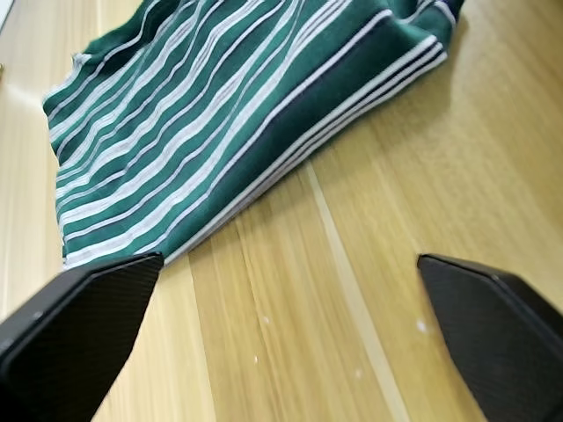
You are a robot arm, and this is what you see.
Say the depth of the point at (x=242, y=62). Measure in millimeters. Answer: approximately 149 mm
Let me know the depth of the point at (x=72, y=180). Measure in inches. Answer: approximately 9.3 in
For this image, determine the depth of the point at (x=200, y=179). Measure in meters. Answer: approximately 0.156 m
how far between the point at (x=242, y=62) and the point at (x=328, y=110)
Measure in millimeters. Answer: approximately 75 mm
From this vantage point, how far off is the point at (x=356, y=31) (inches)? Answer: approximately 3.6 in
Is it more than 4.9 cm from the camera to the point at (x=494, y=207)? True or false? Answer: true
